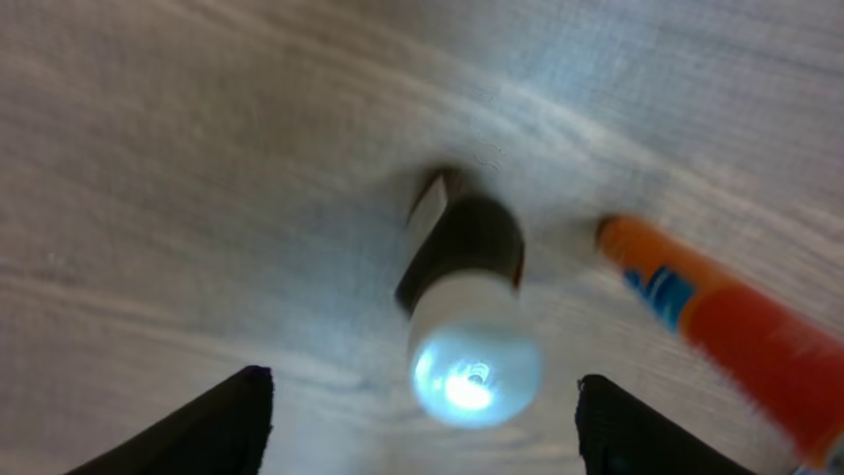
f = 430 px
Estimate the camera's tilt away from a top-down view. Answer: 20°
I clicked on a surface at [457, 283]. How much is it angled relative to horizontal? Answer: 89°
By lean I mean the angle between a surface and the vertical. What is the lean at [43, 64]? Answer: 90°
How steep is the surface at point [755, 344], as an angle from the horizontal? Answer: 88°
